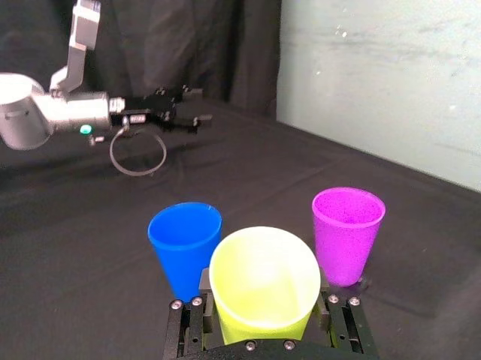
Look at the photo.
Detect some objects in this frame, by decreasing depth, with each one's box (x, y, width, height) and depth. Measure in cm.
purple cup: [312, 188, 74, 98], 31.0 cm
blue cup: [148, 202, 74, 100], 29.7 cm

